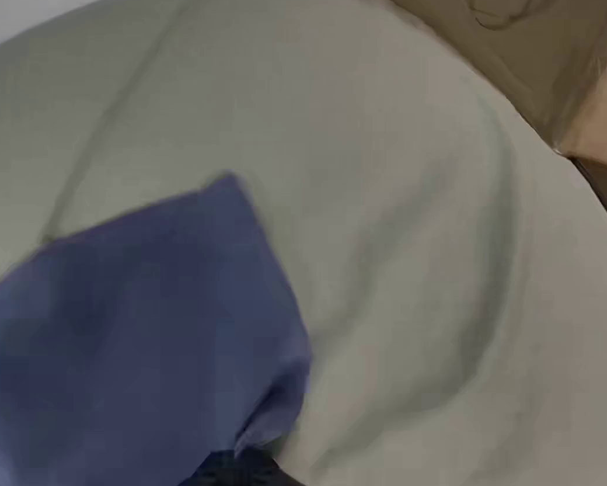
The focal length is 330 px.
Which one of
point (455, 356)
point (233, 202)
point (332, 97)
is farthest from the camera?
point (332, 97)

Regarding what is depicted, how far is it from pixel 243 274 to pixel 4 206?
0.166 meters

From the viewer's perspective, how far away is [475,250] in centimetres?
15.9

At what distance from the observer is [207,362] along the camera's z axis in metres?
0.120

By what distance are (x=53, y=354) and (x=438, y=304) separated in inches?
6.76

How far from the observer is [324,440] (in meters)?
0.103

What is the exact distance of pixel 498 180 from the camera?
195 millimetres

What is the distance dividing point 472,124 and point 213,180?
0.639 ft

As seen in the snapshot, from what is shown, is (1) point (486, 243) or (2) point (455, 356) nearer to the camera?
(2) point (455, 356)

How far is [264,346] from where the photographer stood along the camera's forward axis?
0.404ft

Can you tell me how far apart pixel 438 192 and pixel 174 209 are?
138mm

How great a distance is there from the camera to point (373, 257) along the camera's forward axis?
0.485 feet

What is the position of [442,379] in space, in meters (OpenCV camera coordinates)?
(0.058, 0.051, 0.120)

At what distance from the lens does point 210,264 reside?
0.139 m

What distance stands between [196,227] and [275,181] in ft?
0.154

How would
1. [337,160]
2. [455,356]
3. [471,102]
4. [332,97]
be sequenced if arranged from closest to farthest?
[455,356] < [337,160] < [332,97] < [471,102]

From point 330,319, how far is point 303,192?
0.218 feet

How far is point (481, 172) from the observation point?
196 millimetres

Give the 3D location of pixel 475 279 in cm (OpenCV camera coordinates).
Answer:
(8.3, 1.3, 14.9)

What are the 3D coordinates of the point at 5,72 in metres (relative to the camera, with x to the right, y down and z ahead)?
(-0.372, -0.267, 0.292)

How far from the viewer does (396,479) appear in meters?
0.097

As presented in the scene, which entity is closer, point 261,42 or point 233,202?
point 233,202

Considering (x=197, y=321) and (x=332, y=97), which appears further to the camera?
(x=332, y=97)
